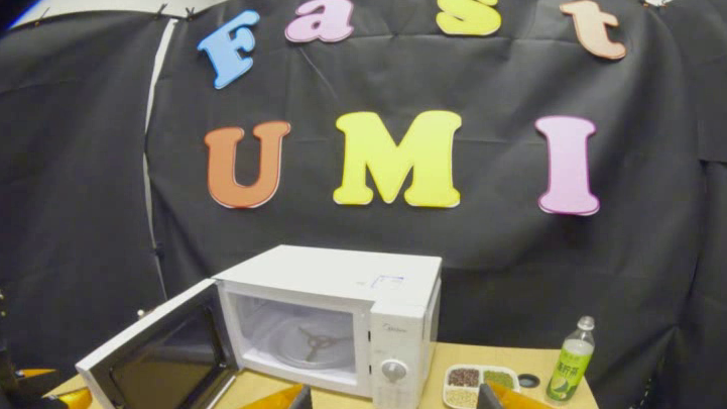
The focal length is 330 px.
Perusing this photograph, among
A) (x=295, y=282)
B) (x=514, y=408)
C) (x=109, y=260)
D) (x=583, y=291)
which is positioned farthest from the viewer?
(x=109, y=260)

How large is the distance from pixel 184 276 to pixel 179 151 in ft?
1.836

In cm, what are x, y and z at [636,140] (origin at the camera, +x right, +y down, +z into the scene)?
(73.9, -25.4, 65.3)

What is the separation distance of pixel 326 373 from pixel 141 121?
4.112ft

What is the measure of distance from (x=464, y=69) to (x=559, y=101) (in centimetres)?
28.3

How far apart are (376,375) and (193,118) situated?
1171mm

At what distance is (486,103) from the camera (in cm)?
82.5

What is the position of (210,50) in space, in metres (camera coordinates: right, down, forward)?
(-0.604, -0.725, 1.054)

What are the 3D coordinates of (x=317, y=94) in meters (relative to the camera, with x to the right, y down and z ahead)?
(-0.145, -0.392, 0.954)

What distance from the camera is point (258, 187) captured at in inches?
40.31

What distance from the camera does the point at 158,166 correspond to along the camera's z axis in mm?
1159

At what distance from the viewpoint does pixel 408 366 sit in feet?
1.419

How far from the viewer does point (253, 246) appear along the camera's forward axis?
103.9 centimetres

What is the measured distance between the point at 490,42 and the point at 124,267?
1416 mm

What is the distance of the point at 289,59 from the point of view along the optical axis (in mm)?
974

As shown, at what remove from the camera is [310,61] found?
95.4 cm

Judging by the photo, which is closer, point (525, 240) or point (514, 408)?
point (514, 408)

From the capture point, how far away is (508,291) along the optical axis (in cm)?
79.9

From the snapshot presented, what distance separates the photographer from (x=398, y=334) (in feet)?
1.430

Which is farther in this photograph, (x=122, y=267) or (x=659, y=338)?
(x=122, y=267)

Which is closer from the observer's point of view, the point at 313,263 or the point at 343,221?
the point at 313,263

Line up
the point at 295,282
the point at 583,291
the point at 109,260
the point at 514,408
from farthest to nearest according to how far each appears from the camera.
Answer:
1. the point at 109,260
2. the point at 583,291
3. the point at 295,282
4. the point at 514,408

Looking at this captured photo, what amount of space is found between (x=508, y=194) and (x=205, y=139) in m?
1.033
